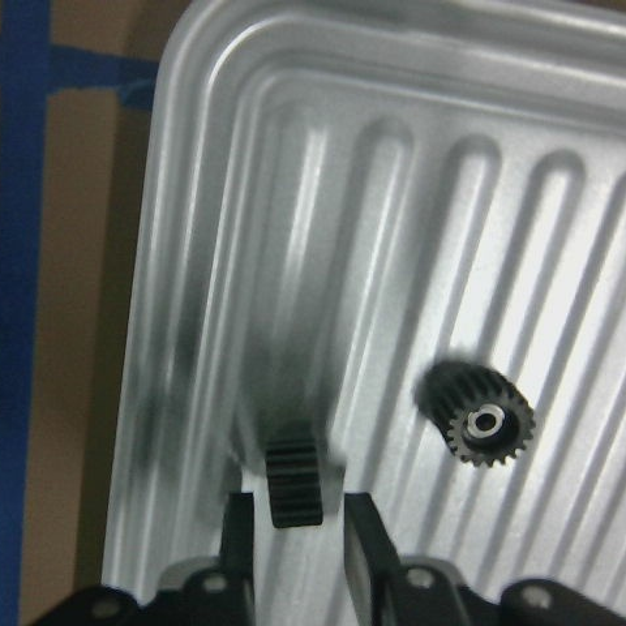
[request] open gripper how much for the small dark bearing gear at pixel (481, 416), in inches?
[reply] 1.1 in wide.
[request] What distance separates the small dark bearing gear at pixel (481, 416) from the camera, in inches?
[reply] 5.7 in.
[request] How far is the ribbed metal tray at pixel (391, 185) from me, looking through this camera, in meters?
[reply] Its depth is about 0.136 m.
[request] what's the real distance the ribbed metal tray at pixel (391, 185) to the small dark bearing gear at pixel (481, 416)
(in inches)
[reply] ~2.3 in
